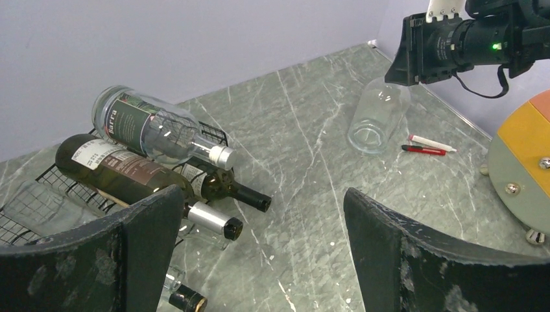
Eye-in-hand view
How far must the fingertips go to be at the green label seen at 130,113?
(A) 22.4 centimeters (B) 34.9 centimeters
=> (B)
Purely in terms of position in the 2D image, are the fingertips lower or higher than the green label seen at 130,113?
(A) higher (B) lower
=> (B)
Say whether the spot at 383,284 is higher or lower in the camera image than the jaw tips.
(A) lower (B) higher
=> (A)
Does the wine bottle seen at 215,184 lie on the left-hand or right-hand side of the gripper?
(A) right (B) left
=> (B)
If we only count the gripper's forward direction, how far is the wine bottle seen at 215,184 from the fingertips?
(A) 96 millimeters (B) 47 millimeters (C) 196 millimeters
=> (C)
